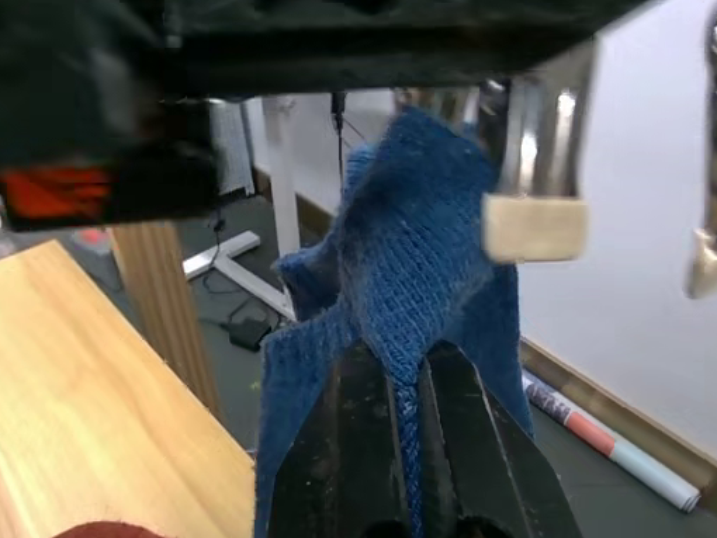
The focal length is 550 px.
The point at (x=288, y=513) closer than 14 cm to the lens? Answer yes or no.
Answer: yes
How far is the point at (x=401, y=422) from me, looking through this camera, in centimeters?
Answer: 7.5 cm
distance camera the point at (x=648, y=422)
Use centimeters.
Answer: 95.2 cm
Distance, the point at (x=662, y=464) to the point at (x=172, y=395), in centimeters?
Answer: 93.0 cm
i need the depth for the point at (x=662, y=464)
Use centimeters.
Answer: 94.7 cm
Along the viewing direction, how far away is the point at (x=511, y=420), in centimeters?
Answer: 7.3 cm
